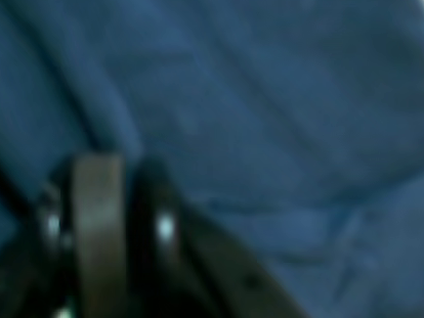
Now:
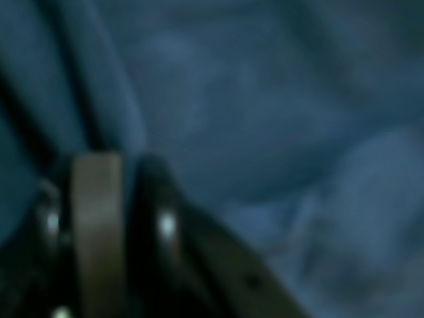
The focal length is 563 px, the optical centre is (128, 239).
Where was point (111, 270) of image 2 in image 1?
on the gripper
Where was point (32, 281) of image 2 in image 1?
on the gripper
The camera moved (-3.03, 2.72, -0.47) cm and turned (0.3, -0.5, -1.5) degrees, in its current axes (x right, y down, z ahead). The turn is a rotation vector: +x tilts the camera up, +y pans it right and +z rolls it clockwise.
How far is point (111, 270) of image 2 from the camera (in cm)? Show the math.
Same point in image 1: it moves with the camera, so can't triangulate
Depth: about 10.0 cm
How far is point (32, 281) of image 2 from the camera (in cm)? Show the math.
Same point in image 1: it moves with the camera, so can't triangulate
Depth: about 8.6 cm
